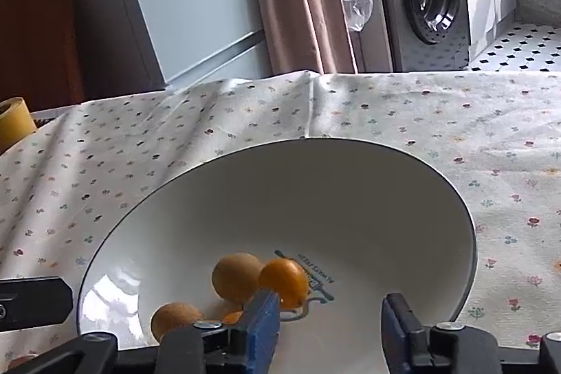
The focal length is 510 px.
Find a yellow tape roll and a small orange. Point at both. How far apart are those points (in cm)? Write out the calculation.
Yellow tape roll: pixel (5, 122), depth ≈ 52.1 cm
Small orange: pixel (280, 273), depth ≈ 24.3 cm
Offset across the image ≈ 37.7 cm
Depth offset = 52.1 − 24.3 = 27.8 cm
Distance = √(offset across the image² + depth offset²) = √(37.7² + 27.8²) = 46.8 cm
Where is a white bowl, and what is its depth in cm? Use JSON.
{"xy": [365, 214], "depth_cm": 30.1}
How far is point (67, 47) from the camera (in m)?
1.010
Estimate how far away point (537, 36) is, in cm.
240.7
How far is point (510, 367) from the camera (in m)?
0.087
